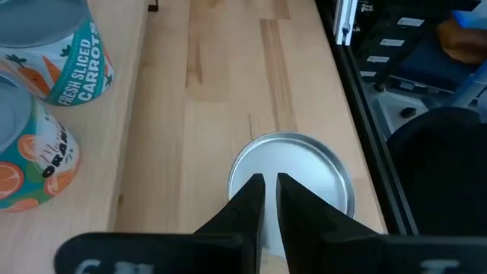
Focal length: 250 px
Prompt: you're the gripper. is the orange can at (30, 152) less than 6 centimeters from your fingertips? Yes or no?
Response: no

